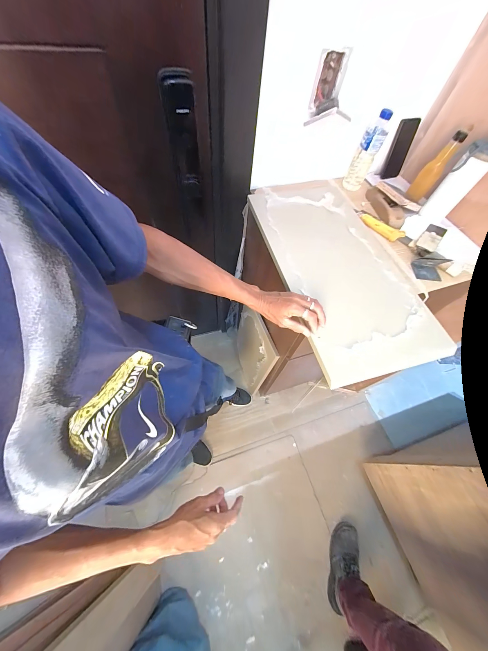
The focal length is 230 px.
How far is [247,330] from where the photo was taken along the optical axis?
1.583m

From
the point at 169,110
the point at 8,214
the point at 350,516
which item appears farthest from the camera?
the point at 350,516

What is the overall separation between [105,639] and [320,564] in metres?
0.859

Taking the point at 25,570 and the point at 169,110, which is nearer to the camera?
the point at 25,570

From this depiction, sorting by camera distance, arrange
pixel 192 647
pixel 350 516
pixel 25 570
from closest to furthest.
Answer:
pixel 25 570 < pixel 192 647 < pixel 350 516

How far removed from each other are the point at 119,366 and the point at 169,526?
30.7 centimetres

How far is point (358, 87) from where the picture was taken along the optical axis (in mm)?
745

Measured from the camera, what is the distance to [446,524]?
77.0 cm

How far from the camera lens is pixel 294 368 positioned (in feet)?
4.190

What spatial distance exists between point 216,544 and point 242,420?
0.565 m

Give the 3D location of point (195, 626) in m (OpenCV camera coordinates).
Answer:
(-0.173, 1.076, 0.839)

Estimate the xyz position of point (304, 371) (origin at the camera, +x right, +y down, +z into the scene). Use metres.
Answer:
(0.333, 0.256, 1.296)

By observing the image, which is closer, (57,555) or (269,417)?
(57,555)

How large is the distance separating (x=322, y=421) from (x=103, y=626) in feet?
3.815

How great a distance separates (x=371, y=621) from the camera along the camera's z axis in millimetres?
706

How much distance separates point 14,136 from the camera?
0.504ft

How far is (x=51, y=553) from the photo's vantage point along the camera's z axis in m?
0.312

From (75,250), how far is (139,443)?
222mm

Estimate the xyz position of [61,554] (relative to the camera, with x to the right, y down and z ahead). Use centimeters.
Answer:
(-24.4, 30.7, 31.5)

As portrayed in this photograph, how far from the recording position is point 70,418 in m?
0.200

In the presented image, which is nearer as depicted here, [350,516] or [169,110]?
[169,110]

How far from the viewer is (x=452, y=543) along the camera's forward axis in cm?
76.2

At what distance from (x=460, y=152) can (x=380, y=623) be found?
1.375 meters
